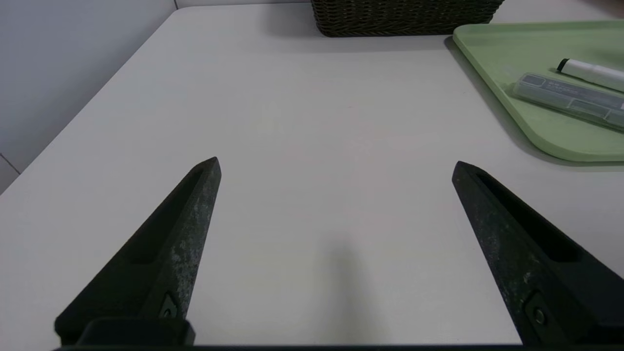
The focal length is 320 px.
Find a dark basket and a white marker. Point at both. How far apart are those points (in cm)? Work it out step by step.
Dark basket: at (347, 17), depth ≈ 40.8 cm
White marker: at (607, 77), depth ≈ 31.2 cm
Difference in the image plane ≈ 27.1 cm
Depth difference = 40.8 - 31.2 = 9.6 cm
Total distance = sqrt(difference in the image plane^2 + depth difference^2) = sqrt(27.1^2 + 9.6^2) = 28.8 cm
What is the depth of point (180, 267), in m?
0.08
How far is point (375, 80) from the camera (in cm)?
34.8
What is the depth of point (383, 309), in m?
0.17
